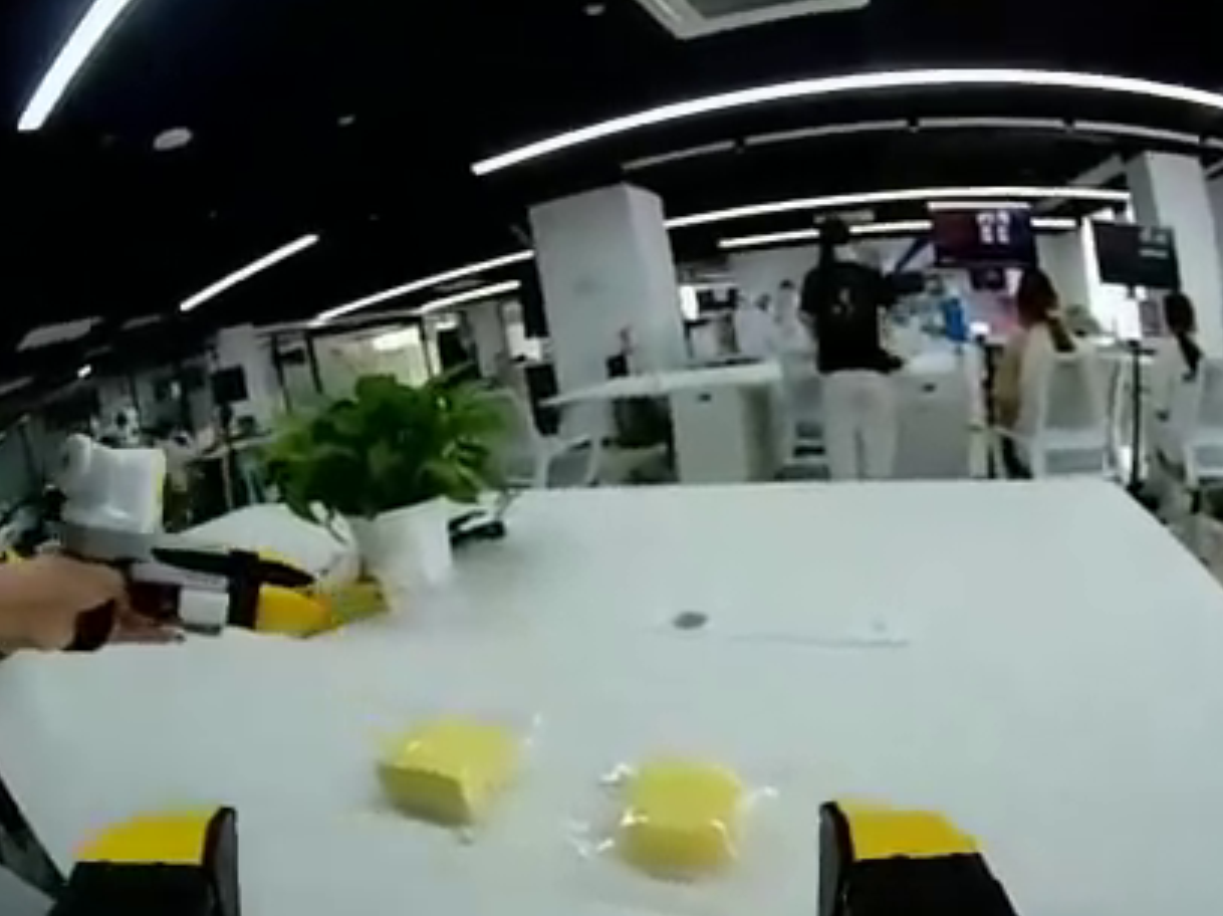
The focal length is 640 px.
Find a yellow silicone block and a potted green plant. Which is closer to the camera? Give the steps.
Yellow silicone block: pixel (453, 763), depth ~ 44.3 cm
Potted green plant: pixel (387, 453), depth ~ 82.3 cm
Comparison: 44.3 < 82.3
Closer to the camera: yellow silicone block
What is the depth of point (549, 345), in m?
5.90
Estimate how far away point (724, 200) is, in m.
5.62
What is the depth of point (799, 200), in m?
5.32
